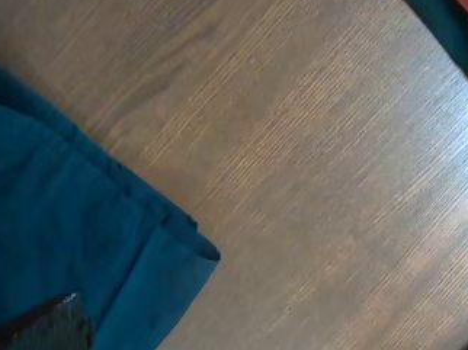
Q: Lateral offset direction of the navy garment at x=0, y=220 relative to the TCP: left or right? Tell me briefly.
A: I'm going with left.
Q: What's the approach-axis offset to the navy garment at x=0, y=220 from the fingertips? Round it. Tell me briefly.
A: Roughly 22 cm ahead of the tips.
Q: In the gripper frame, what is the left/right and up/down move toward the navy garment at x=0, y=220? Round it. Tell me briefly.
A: Move 22 cm to the left and 12 cm down.
